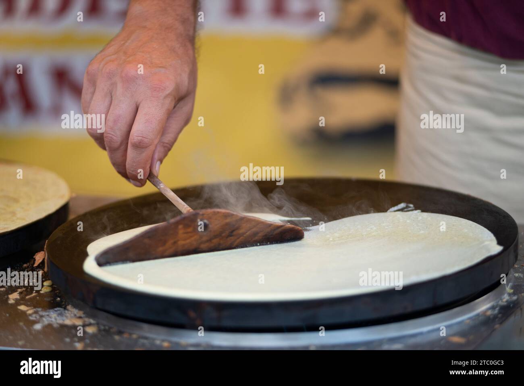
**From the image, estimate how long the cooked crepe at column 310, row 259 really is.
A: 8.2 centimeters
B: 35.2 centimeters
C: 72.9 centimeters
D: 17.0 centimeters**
B

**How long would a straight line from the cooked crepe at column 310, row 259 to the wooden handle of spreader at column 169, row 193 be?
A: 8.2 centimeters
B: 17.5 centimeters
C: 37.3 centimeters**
B

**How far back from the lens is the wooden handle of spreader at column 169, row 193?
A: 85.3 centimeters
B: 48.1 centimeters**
A

